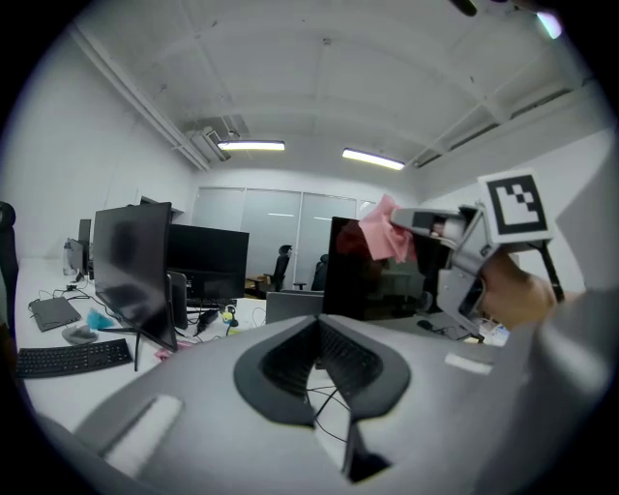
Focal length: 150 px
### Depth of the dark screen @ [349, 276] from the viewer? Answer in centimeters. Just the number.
31

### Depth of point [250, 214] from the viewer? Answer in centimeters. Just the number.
276

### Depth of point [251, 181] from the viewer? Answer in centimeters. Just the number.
279

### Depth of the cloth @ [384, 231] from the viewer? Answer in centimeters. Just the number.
20

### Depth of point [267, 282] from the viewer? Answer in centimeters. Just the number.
238

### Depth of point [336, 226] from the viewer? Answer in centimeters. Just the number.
31

